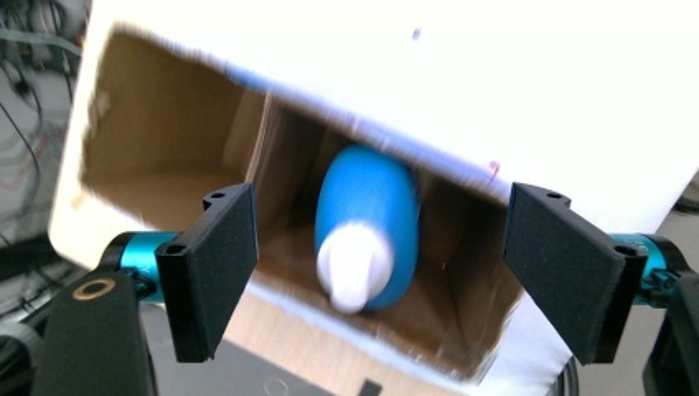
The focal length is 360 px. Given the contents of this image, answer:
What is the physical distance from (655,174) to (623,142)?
3.7 centimetres

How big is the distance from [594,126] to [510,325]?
0.197m

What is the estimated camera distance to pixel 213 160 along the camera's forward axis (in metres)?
0.349

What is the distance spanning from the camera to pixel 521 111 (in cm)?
30.7

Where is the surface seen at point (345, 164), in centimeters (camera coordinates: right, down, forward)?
(-0.2, -1.8, 18.8)

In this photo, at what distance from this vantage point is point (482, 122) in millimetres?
315

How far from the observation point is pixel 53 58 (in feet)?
3.731

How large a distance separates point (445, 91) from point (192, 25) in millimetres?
254

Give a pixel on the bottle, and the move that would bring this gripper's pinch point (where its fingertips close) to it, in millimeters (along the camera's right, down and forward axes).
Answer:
[366, 223], offset (-2, 4, 41)

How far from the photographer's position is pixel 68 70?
3.726 ft

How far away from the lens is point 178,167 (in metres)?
0.299

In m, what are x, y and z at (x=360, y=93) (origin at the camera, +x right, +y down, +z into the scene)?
(0.010, -0.097, 0.330)

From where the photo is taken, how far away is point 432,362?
0.188 metres

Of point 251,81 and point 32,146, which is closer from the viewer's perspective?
point 251,81

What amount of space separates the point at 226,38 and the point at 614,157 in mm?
366

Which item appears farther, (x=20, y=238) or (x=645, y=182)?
(x=20, y=238)

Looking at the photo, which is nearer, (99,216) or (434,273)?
(434,273)

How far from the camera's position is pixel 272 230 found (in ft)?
0.908
